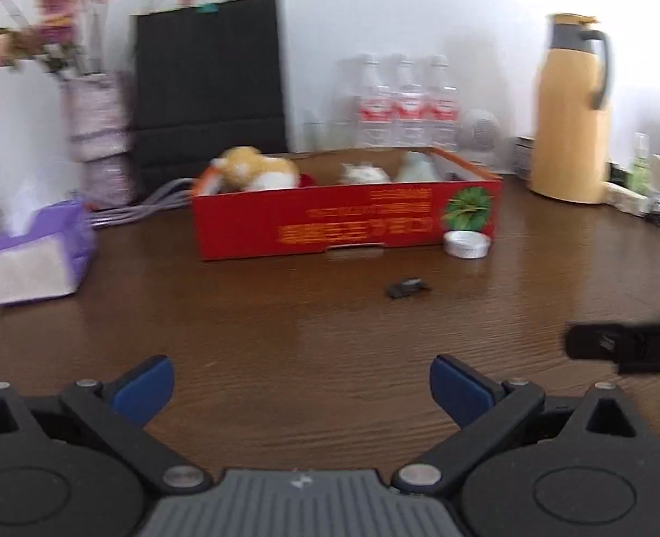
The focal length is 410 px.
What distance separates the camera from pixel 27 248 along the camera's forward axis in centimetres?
30.5

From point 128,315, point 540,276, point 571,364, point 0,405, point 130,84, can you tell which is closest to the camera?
point 0,405

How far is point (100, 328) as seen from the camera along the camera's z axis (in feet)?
0.955

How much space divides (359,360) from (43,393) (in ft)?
0.723

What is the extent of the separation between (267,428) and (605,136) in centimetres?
65.3

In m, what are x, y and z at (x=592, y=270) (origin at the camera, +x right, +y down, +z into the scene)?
(0.275, 0.004, 0.358)

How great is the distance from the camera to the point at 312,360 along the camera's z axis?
26.0 cm

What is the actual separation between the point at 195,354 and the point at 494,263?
0.946 ft

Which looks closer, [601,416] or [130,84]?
[601,416]

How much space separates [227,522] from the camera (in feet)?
0.158

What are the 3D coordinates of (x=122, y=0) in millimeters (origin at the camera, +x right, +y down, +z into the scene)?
(-377, -499, 557)

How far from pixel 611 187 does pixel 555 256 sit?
0.310 meters

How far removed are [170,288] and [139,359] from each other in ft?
0.348

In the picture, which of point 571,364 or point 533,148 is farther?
point 533,148

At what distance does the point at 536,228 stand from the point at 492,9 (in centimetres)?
48.0

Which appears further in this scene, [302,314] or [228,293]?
[228,293]

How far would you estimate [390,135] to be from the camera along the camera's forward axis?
67.1 cm

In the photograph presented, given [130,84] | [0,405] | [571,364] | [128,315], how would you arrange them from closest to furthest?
[0,405], [571,364], [128,315], [130,84]

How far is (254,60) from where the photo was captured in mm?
546

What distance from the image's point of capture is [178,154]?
595 mm

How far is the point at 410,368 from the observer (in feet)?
0.816

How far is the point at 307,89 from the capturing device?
2.210ft

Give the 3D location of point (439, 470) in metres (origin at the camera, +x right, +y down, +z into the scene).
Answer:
(0.019, 0.035, 0.062)
